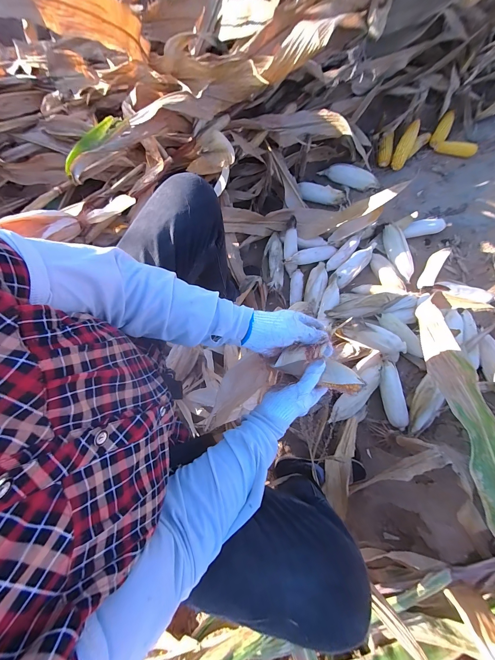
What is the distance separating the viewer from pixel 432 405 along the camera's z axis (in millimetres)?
744

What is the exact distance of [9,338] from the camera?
200 millimetres

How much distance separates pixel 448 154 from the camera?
1.08 m

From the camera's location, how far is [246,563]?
1.065ft

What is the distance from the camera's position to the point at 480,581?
0.57 m

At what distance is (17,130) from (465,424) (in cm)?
132.9

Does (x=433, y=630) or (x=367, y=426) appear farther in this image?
(x=367, y=426)

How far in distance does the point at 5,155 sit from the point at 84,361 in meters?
0.83

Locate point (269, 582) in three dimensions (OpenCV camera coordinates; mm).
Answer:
(26, 291, 311)

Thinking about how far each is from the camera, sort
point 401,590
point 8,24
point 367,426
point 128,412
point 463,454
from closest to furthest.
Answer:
point 128,412, point 401,590, point 463,454, point 367,426, point 8,24

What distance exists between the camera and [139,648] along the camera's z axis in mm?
228

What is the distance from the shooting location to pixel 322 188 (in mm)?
1018

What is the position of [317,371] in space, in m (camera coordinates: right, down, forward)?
(0.117, 0.069, 0.451)

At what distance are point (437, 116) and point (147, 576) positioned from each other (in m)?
1.67

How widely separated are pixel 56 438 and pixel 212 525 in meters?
0.22

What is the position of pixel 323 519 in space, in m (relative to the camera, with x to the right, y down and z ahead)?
(0.106, 0.266, 0.378)

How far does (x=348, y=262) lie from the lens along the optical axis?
0.93 m

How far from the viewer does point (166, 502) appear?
325 mm

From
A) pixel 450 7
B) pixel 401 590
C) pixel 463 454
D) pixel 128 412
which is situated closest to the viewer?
pixel 128 412

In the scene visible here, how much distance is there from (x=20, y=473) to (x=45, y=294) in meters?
0.16

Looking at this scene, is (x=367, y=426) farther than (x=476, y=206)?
No

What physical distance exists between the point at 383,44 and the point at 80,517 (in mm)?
1496
